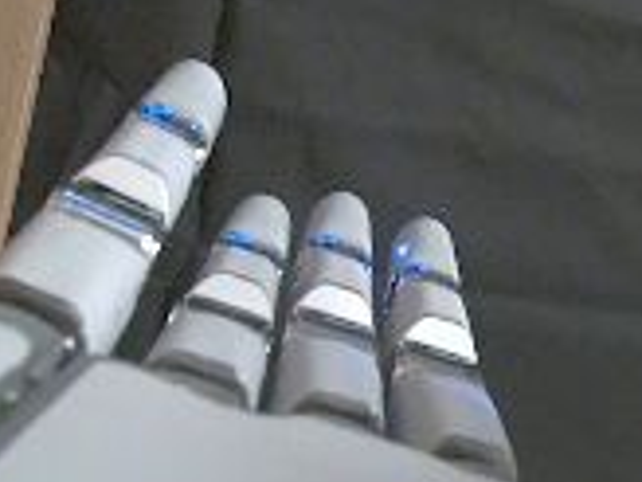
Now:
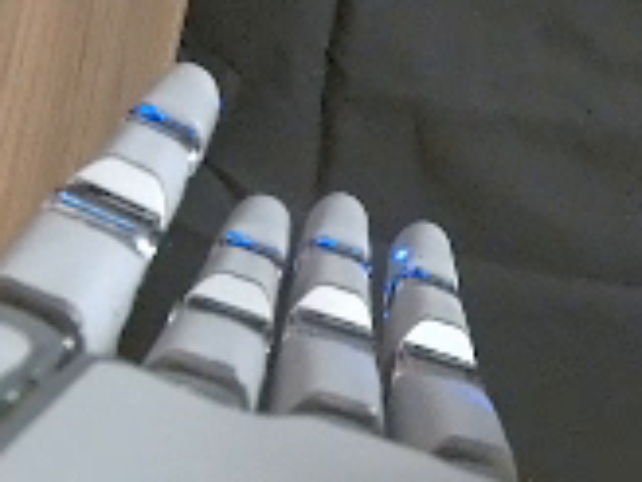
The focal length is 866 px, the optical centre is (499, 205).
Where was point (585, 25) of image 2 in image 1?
[475, 40]
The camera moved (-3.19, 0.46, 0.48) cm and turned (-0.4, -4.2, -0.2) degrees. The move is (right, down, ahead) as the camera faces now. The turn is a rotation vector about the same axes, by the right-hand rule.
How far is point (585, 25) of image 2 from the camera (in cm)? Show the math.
Same point in image 1: (475, 40)
Lens distortion: small, but non-square pixels can throw off triangulation
Depth ≈ 60.8 cm
